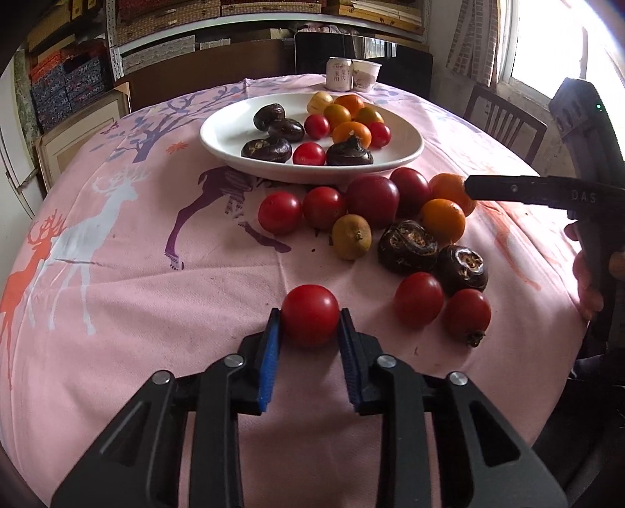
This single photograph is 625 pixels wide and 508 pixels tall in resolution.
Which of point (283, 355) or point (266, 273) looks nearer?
point (283, 355)

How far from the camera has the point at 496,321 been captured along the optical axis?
12.1 centimetres

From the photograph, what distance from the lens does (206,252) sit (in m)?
0.159

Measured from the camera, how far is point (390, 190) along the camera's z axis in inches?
5.89

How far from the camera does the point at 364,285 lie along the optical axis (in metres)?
0.145

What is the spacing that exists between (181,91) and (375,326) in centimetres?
131.4

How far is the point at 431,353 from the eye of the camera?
11.3 cm

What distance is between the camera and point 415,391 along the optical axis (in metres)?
0.061

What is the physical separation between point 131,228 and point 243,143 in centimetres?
15.5

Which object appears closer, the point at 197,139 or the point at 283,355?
the point at 283,355

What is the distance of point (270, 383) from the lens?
7.9 centimetres

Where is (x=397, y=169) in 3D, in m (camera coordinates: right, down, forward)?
(0.071, -0.071, 0.175)

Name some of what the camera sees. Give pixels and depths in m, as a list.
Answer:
- worktop (156,273): 0.144 m
- white plate (219,134): 0.237 m

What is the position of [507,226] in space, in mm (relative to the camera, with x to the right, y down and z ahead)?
(204, -32, 184)

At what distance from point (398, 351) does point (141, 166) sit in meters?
0.339

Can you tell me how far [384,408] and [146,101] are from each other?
1.382m

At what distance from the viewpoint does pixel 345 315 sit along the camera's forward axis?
0.370 ft

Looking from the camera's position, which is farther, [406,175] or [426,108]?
[426,108]
